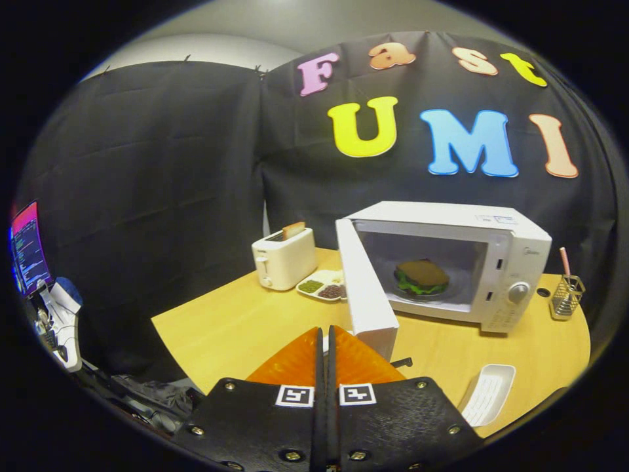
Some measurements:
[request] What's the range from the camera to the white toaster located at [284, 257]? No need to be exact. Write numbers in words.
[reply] Sixty-two centimetres.
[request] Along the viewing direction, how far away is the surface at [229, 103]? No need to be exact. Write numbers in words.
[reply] Eighty-nine centimetres.
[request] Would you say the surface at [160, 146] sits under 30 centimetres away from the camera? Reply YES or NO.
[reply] NO.
